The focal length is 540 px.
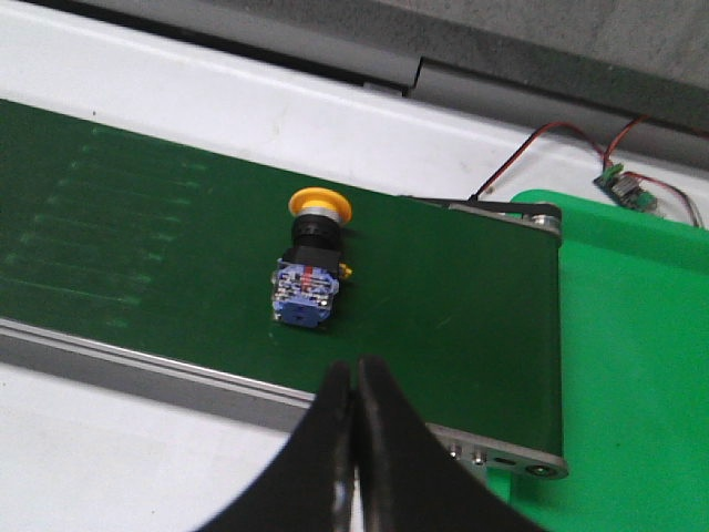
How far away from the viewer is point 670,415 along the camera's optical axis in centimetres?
37.6

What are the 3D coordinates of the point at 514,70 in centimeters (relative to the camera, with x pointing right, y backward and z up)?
(13.9, -46.7, 15.5)

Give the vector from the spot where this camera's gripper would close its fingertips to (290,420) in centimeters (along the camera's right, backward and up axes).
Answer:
(-3.8, -20.1, -6.5)

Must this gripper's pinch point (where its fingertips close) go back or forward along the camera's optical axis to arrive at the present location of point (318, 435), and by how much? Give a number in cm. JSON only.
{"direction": "back", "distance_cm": 3.5}

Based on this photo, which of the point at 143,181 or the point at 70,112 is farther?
the point at 70,112

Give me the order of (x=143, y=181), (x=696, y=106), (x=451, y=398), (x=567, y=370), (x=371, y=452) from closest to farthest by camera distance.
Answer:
(x=371, y=452)
(x=451, y=398)
(x=143, y=181)
(x=567, y=370)
(x=696, y=106)

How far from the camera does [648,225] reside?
1.428 feet

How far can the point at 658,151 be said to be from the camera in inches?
20.57

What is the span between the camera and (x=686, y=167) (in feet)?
1.727

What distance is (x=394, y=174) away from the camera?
47.4 cm

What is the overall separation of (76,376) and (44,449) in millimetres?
43

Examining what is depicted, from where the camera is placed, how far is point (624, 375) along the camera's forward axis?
15.32 inches

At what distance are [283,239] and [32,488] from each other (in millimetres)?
195

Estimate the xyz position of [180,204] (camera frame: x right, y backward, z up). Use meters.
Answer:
(-0.107, -0.341, 0.030)

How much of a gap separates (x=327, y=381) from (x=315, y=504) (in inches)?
1.42

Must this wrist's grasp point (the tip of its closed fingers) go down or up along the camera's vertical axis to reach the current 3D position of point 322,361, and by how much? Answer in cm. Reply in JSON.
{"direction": "down", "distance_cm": 2.7}

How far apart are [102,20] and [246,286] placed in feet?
1.236

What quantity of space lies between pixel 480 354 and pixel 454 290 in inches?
1.66

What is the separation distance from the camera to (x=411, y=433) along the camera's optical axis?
82 millimetres

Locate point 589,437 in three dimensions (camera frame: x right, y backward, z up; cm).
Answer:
(15.6, -35.9, -12.0)

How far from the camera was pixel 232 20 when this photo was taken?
50.8 cm

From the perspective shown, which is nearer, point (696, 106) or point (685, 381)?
point (685, 381)

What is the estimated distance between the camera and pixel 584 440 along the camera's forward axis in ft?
1.173

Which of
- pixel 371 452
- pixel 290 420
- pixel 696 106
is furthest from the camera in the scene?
pixel 696 106

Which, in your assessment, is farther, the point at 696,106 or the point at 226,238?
the point at 696,106

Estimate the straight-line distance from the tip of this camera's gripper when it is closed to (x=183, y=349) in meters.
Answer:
0.198

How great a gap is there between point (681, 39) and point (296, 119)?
0.344m
